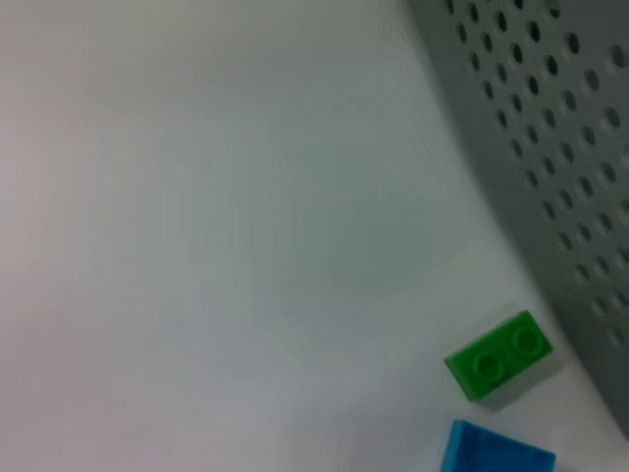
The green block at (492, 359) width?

16 millimeters

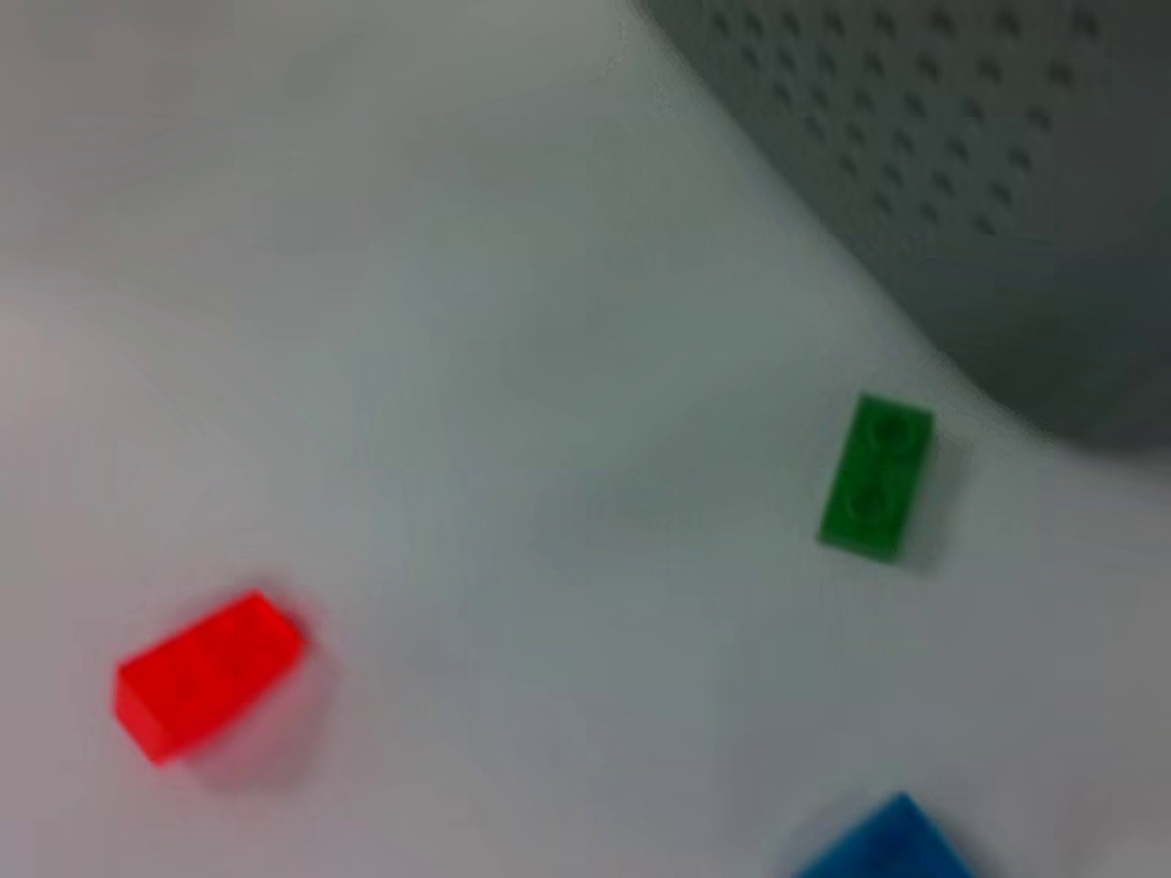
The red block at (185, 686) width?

20 millimeters

